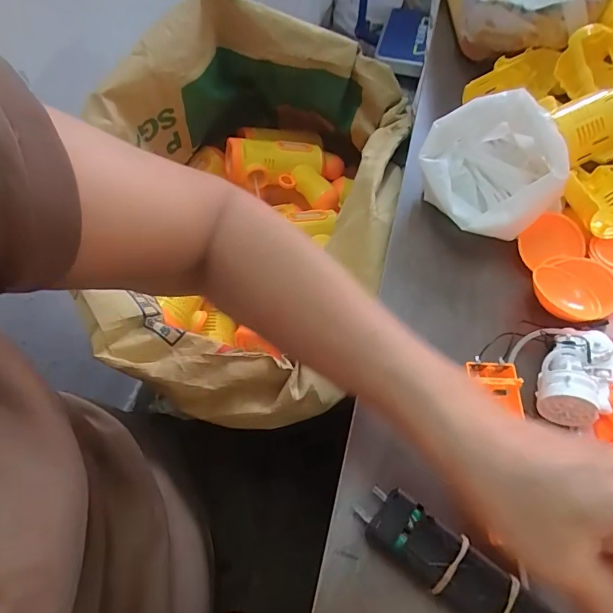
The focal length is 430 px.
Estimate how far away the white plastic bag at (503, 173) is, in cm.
37.1
